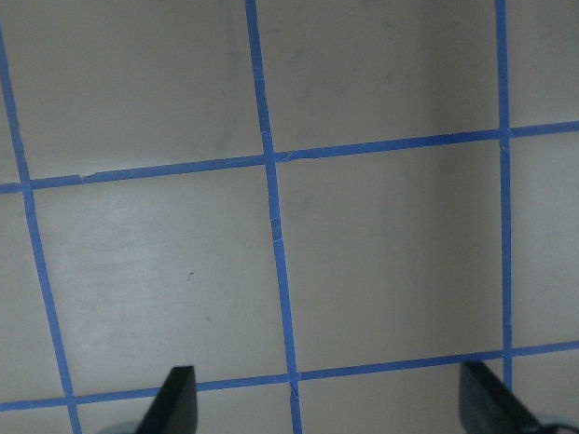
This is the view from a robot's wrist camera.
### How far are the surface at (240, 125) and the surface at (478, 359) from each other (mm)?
approx. 361 mm

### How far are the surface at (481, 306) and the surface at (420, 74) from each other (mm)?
approx. 252 mm

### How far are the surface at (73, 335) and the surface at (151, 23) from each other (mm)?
approx. 330 mm

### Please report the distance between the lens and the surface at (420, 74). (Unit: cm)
approx. 42.2 cm

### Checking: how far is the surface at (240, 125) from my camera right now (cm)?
approx. 42.8 cm

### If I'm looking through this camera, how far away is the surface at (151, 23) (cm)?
approx. 41.1 cm

